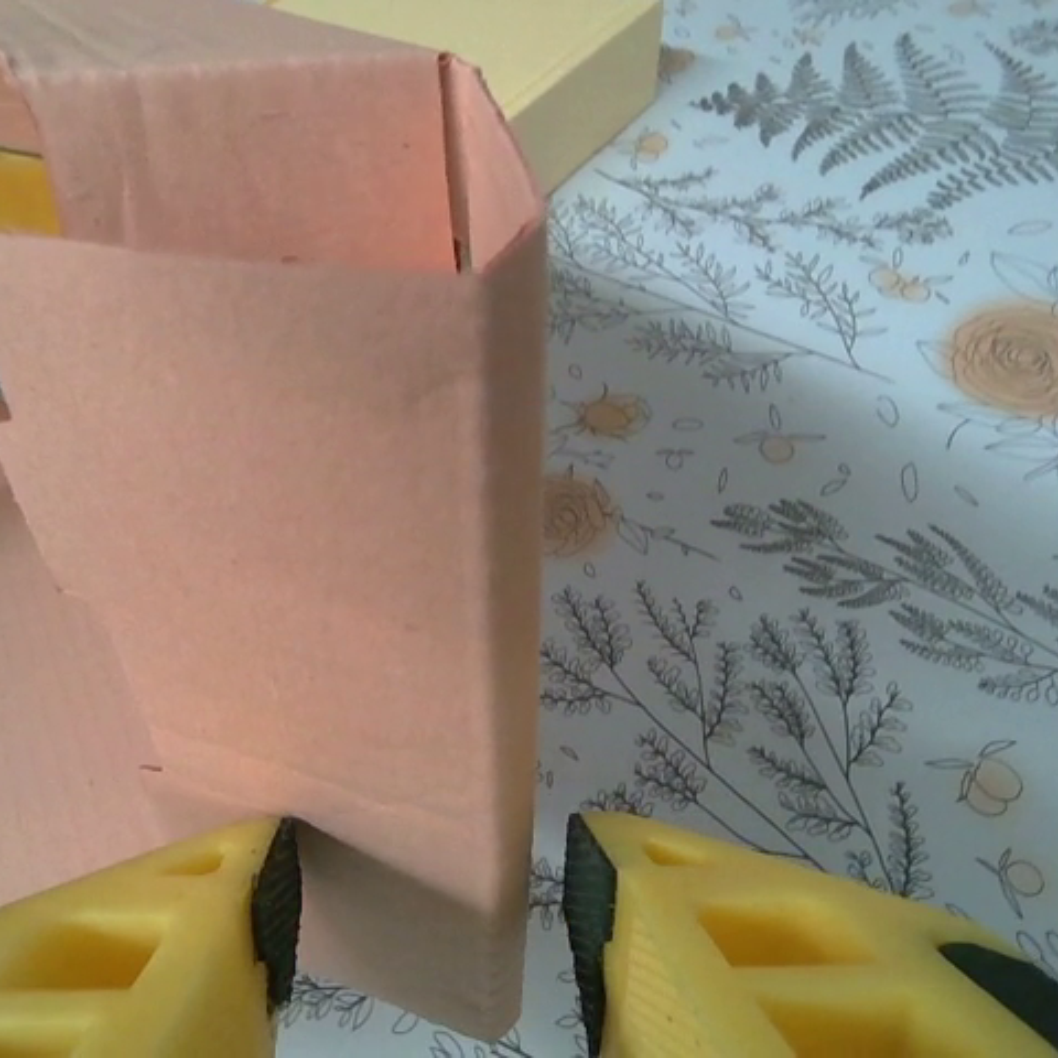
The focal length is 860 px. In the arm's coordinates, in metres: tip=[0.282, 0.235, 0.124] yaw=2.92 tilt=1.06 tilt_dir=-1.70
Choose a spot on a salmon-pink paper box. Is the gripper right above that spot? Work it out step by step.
Salmon-pink paper box: pixel (267, 362)
Going straight down, the gripper lands at: (433, 856)
Offset right in the image: about -0.001 m
Offset up in the image: about 0.020 m
Image right, in the arm's axes = (cos(yaw), sin(yaw)) = (cos(2.92), sin(2.92)) = (-0.976, 0.220)
Image up, in the arm's axes = (-sin(yaw), cos(yaw)) = (-0.220, -0.976)
Move = offset right * image right + offset up * image up = -0.001 * (-0.976, 0.220) + 0.020 * (-0.220, -0.976) = (-0.003, -0.020) m
Goal = tip + move = (0.282, 0.235) + (-0.003, -0.020) = (0.279, 0.215) m
Distance to move = sqrt((-0.003)^2 + (-0.020)^2) = 0.02022 m
Lined up (within 0.02 m)? 0.02022 >= 0.02, so no
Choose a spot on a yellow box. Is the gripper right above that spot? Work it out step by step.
Yellow box: pixel (565, 65)
Going straight down, the gripper lands at: (433, 856)
Offset right in the image: about 0.042 m
Offset up in the image: about 0.273 m
Image right, in the arm's axes = (cos(yaw), sin(yaw)) = (cos(2.92), sin(2.92)) = (-0.976, 0.220)
Image up, in the arm's axes = (-sin(yaw), cos(yaw)) = (-0.220, -0.976)
Move = offset right * image right + offset up * image up = 0.042 * (-0.976, 0.220) + 0.273 * (-0.220, -0.976) = (-0.101, -0.257) m
Goal = tip + move = (0.282, 0.235) + (-0.101, -0.257) = (0.181, -0.022) m
Distance to move = sqrt((-0.101)^2 + (-0.257)^2) = 0.276 m
Lined up (within 0.02 m)? 0.276 >= 0.02, so no
